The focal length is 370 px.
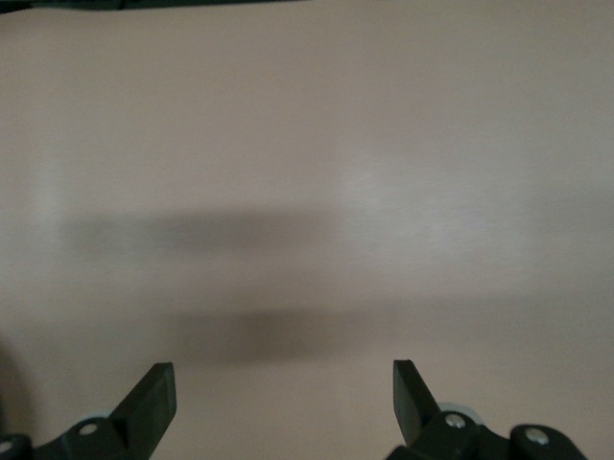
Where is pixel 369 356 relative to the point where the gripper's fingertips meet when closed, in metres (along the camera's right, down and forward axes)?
(0.054, 0.029, 0.099)

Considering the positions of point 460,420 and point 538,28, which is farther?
point 538,28

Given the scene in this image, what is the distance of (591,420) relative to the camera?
25.9cm

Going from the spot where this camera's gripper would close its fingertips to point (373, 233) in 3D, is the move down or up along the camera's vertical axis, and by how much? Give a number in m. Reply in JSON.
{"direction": "up", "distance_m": 0.058}

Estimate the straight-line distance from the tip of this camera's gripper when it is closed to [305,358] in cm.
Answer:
10.5

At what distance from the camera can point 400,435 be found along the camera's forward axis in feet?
0.862

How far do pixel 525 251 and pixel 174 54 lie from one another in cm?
28.7

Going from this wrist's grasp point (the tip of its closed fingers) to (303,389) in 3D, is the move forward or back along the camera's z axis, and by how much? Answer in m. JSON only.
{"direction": "forward", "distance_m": 0.101}

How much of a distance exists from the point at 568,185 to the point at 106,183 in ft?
1.079

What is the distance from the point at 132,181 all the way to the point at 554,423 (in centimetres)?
34.6

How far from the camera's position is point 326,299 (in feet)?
0.865

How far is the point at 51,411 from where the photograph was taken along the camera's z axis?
27.0 centimetres

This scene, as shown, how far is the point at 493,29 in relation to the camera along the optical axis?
0.259m

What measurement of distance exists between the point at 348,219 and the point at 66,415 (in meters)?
0.251

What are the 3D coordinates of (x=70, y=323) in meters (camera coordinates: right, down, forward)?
(-0.175, 0.067, 0.269)

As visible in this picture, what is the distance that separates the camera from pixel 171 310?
267 millimetres

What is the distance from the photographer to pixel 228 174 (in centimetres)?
26.5

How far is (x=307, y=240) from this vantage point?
264mm

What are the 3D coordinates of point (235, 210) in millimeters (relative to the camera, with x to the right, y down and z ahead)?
(-52, -15, 265)

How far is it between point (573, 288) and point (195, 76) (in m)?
0.308

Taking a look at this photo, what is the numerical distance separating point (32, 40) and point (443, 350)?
0.371m

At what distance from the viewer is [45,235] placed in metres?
0.269

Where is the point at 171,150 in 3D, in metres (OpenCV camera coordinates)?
(-0.099, -0.058, 0.266)

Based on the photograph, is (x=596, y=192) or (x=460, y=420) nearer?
(x=460, y=420)

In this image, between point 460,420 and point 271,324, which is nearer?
point 460,420
